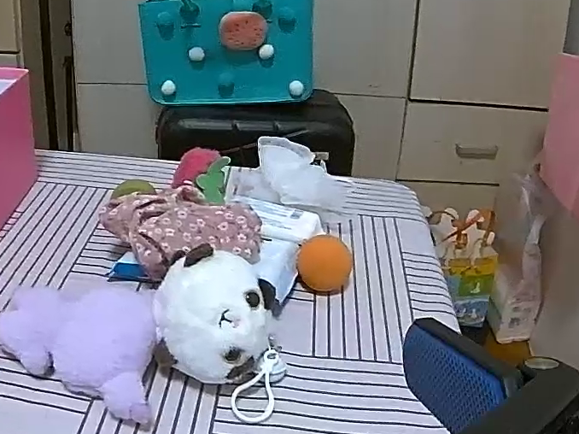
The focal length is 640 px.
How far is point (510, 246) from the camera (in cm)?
125.6
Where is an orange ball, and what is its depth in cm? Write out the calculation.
Location: (325, 264)
Edge pixels: (324, 234), (324, 295)
Size in the image = 295 − 234 = 61 px
Physical size ≈ 4.3 cm
Depth = focal length × physical size ÷ size in the image = 640 × 4.3 ÷ 61 = 45.1 cm
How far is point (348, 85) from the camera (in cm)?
127.2
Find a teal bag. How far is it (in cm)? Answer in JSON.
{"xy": [227, 53], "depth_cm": 108.9}
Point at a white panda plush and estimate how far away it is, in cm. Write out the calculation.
Location: (217, 318)
Edge pixels: (200, 246), (225, 383)
Size in the image = √((225 − 200)² + (383 − 246)²) = 139 px
Physical size ≈ 7.7 cm
Depth = focal length × physical size ÷ size in the image = 640 × 7.7 ÷ 139 = 35.5 cm
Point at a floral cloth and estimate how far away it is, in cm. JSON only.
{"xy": [183, 224], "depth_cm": 41.6}
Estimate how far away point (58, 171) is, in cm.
61.5
